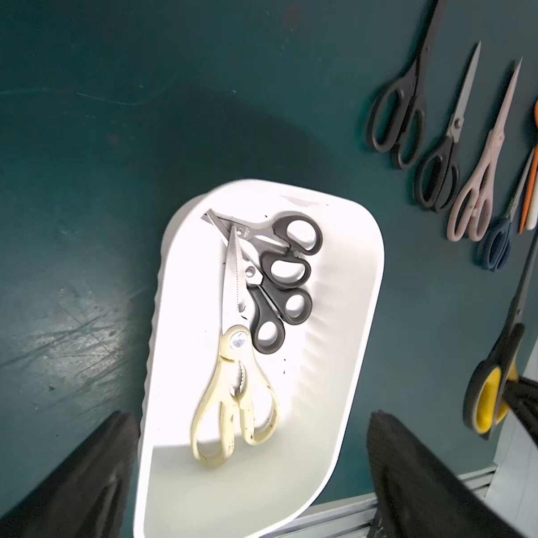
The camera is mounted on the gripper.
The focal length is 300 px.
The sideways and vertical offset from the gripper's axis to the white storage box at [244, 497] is 1 cm left and 20 cm down.
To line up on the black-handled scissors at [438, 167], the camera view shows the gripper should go up.
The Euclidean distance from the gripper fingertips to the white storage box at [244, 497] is 21 cm.
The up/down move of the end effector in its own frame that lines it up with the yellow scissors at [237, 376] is 11 cm down.
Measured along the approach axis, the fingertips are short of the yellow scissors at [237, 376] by 12 cm.
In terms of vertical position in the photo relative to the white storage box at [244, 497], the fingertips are further up.
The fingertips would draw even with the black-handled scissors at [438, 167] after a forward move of 27 cm.
